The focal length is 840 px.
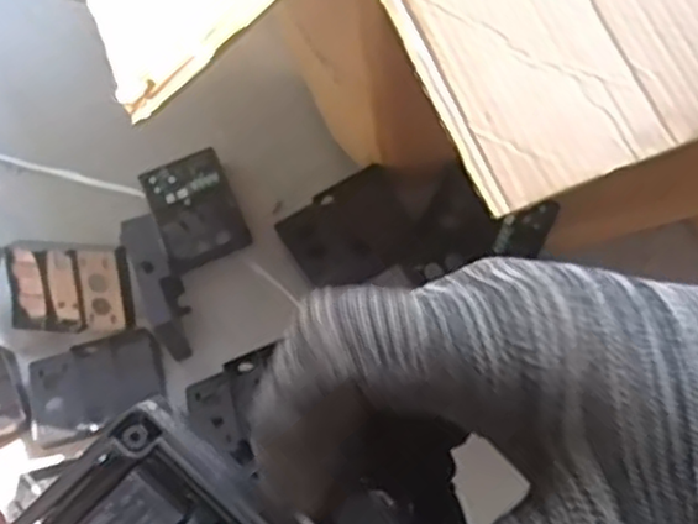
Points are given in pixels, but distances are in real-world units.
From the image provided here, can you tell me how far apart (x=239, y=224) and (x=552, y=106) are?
17.38 inches

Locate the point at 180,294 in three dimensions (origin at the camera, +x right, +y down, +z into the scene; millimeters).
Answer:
(-172, 34, 885)

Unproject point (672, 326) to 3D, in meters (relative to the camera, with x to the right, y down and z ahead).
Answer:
(0.075, 0.015, 0.190)

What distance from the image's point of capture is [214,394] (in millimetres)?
805

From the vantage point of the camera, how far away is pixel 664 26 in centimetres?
55.7

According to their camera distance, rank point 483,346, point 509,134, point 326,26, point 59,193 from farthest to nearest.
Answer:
1. point 59,193
2. point 326,26
3. point 509,134
4. point 483,346

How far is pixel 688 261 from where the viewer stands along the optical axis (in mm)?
822

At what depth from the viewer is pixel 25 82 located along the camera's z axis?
1.045m

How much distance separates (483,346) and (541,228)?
0.679 m

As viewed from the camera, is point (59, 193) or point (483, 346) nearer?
point (483, 346)

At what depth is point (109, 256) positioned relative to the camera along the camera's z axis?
2.711 ft

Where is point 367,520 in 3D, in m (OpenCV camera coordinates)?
(0.004, 0.061, 0.197)

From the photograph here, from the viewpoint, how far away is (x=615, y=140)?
0.528 meters

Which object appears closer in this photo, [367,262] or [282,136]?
[367,262]

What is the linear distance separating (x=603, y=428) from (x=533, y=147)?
369 millimetres

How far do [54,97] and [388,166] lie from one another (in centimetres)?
44.2

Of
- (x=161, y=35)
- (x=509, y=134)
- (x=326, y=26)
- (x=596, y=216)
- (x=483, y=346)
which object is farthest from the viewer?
(x=596, y=216)

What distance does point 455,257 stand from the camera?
31.78 inches

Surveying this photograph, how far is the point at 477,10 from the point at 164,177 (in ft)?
1.477

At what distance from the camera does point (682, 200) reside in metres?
0.829

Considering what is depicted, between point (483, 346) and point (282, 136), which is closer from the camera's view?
point (483, 346)

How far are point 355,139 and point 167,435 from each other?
2.285 feet

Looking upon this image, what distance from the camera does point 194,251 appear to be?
0.895 m
